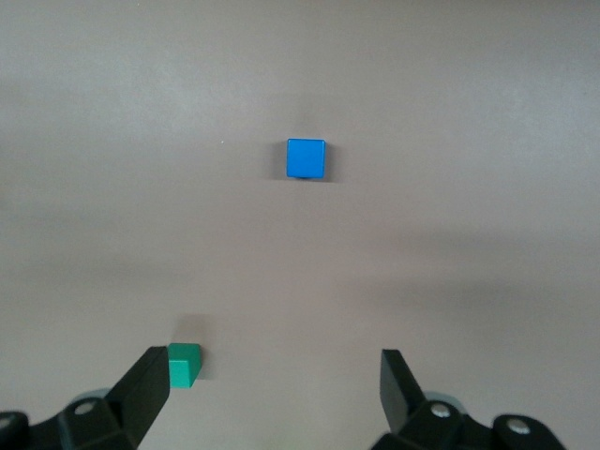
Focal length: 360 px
[request] How far away from the viewer does the blue block seen at 305,152 sit?
[A] 0.26 m
[B] 0.47 m
[reply] B
[request] How far above or below the gripper's pointing line does the blue block seen at 305,152 sit in the in-hand camera?
[A] 0.12 m up
[B] 0.12 m down
[reply] A
[request] how far left or right do the fingers have to go to be in line with the blue block seen at 305,152
Roughly is fine.
[reply] 0.02 m to the right
